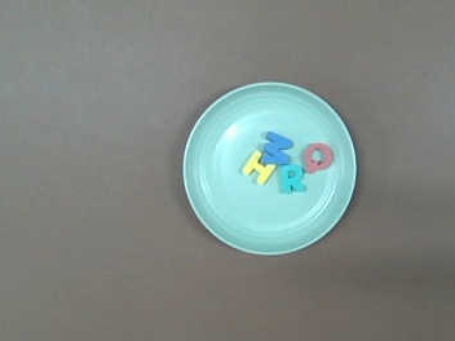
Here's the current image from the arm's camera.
The breadth of the mint green plate is about 7.9 inches.
